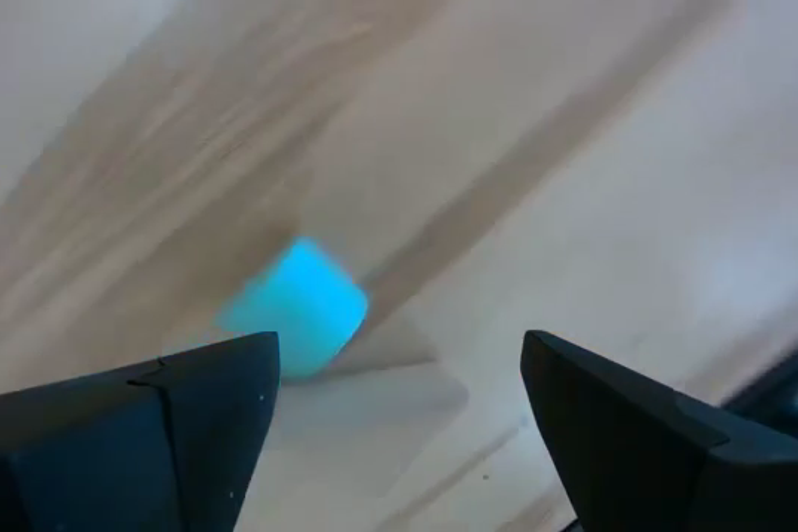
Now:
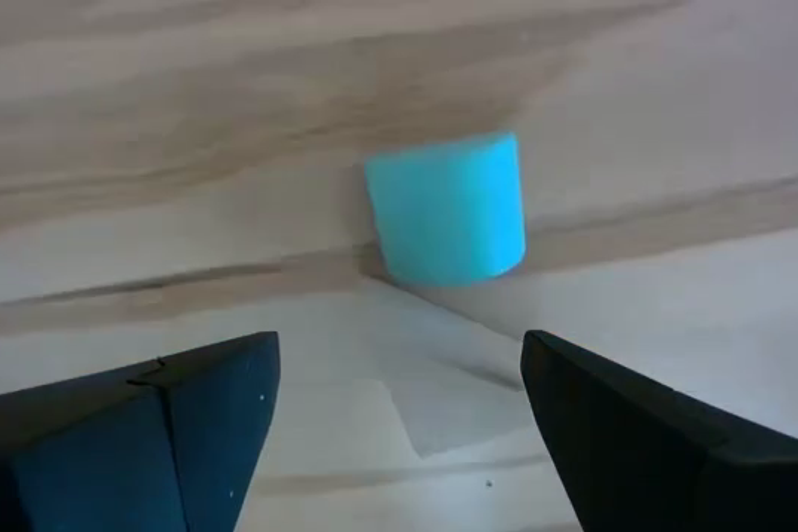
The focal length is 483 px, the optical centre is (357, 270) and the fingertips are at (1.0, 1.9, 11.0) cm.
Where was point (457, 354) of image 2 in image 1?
[366, 404]
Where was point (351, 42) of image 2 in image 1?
[170, 238]
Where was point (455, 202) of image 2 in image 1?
[284, 310]
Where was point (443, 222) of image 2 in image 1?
[286, 326]
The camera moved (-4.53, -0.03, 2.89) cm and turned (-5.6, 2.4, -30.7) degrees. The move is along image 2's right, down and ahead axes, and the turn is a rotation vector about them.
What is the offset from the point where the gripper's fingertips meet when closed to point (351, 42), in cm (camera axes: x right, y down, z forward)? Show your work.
Match in image 1: (170, 238)
Lens distortion: small
Corrected for the turn = (170, 238) rotated by (5.6, -2.4, 30.7) degrees = (200, 91)
Parallax in x = 200 - 351 = -151 px
Pixels from centre = 200 - 357 = -157 px
Depth = (focal length · move right - pixels from centre · move ahead) / parallax = (483 · (-4.53) - (-157) · 2.89) / (-151) = (-2187.99 - (-453.73)) / (-151) = -1734.26 / (-151) = 11.5 cm
Right of the camera = (x - centre x) · depth / focal length = (351 - 357) · 11.5 / 483 = -0.1 cm
Down from the camera = (y - centre y) · depth / focal length = (42 - 270) · 11.5 / 483 = -5.4 cm
From the fingertips = (right, down, depth) - fingertips = (-0.1, -5.4, 11.5) - (1.0, 1.9, 11.0) = (-1.1, -7.3, 0.5) cm
Would closing now pinch that exact spot? no
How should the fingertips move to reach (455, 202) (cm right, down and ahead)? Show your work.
Match in image 1: (284, 310)
Lens distortion: small
Corrected for the turn = (284, 310) rotated by (5.6, -2.4, 30.7) degrees = (266, 217)
Parallax in x = 266 - 455 = -189 px
Pixels from centre = 266 - 357 = -91 px
Depth = (focal length · move right - pixels from centre · move ahead) / parallax = (483 · (-4.53) - (-91) · 2.89) / (-189) = (-2187.99 - (-262.99)) / (-189) = -1925 / (-189) = 10.2 cm
Right of the camera = (x - centre x) · depth / focal length = (455 - 357) · 10.2 / 483 = 2.1 cm
Down from the camera = (y - centre y) · depth / focal length = (202 - 270) · 10.2 / 483 = -1.4 cm
From the fingertips = (right, down, depth) - fingertips = (2.1, -1.4, 10.2) - (1.0, 1.9, 11.0) = (1.1, -3.3, -0.8) cm
Would closing now pinch that exact spot? no
